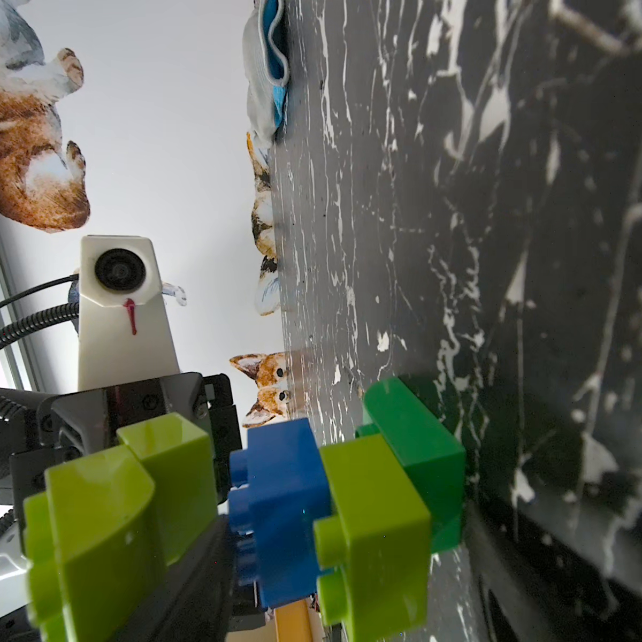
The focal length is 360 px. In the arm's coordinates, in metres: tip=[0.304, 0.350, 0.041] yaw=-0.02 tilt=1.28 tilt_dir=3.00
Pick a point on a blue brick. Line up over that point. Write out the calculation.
Blue brick: at (280, 500)
Spot straight below the gripper: (449, 506)
Offset right in the image ~ 0.003 m
Offset up in the image ~ 0.016 m
Image right, in the arm's axes = (cos(yaw), sin(yaw)) = (cos(-0.02), sin(-0.02)) = (1.000, -0.020)
Image up, in the arm's axes = (-sin(yaw), cos(yaw)) = (0.020, 1.000)
Move = offset right * image right + offset up * image up = 0.003 * (1.000, -0.020) + 0.016 * (0.020, 1.000) = (0.003, 0.016) m
Goal = tip + move = (0.304, 0.350) + (0.003, 0.016) = (0.307, 0.366) m
Length of the move = sqrt(0.003**2 + 0.016**2) = 0.016 m
Lined up before moving (within 0.02 m)? 0.016 < 0.02, so yes
